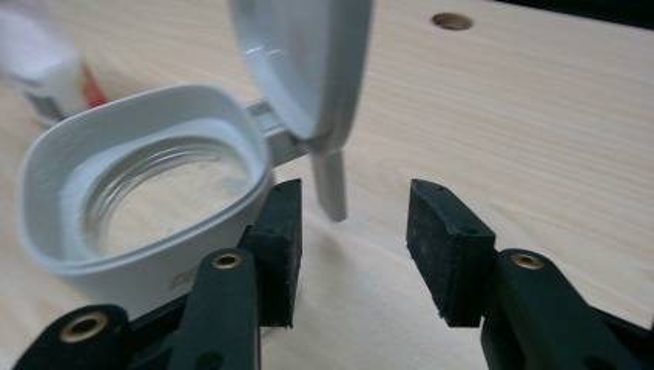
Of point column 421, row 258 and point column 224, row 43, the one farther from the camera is point column 224, row 43.
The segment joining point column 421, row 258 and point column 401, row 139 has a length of 0.19 metres.
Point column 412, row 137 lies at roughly 0.27 metres from the camera.
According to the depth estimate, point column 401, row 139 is 0.27 metres from the camera.
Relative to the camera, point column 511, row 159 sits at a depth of 0.25 metres.
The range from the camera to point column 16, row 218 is 0.22 metres.
